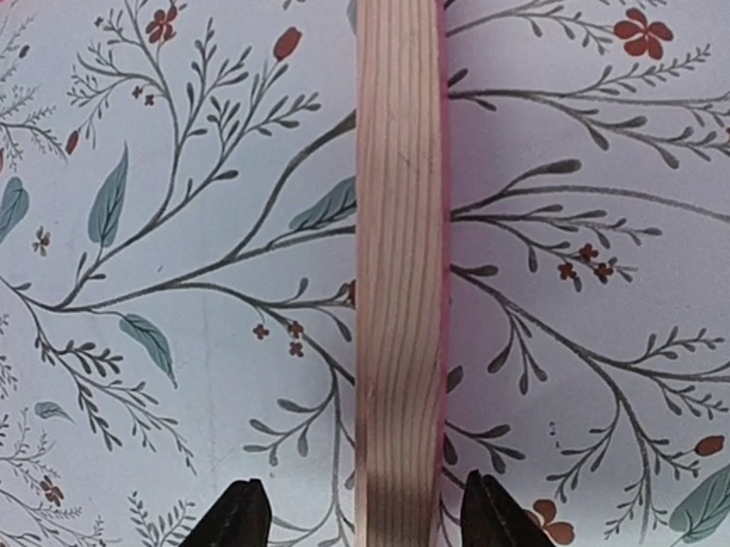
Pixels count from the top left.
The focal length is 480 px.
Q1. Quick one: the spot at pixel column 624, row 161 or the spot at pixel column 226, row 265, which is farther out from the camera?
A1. The spot at pixel column 226, row 265.

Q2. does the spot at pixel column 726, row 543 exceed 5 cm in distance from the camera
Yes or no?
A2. Yes.

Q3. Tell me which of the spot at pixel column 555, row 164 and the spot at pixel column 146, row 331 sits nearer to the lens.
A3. The spot at pixel column 555, row 164.

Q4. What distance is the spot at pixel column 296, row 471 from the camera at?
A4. 12.2 cm.

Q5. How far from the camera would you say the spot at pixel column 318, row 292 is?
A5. 11.7 cm.

